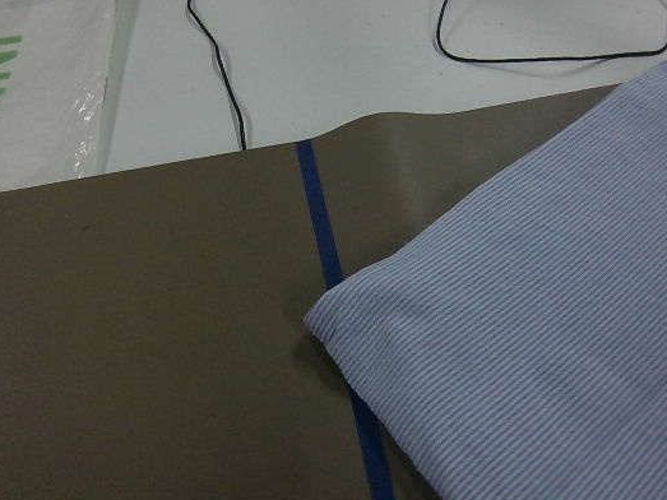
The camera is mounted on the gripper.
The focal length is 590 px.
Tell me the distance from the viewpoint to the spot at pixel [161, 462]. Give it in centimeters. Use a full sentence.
The spot at pixel [161, 462] has a depth from the camera of 27.4 centimeters.
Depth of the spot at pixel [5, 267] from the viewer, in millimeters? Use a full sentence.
The camera is separated from the spot at pixel [5, 267] by 338 millimeters.
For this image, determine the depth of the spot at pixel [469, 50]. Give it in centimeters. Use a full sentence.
The depth of the spot at pixel [469, 50] is 57.4 centimeters.
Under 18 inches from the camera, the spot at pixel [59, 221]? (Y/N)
Y
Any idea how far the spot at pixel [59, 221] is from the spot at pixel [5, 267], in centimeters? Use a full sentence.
Between the spot at pixel [59, 221] and the spot at pixel [5, 267], the distance is 3.8 centimeters.
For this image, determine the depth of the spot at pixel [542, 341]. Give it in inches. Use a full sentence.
Looking through the camera, the spot at pixel [542, 341] is about 11.1 inches away.
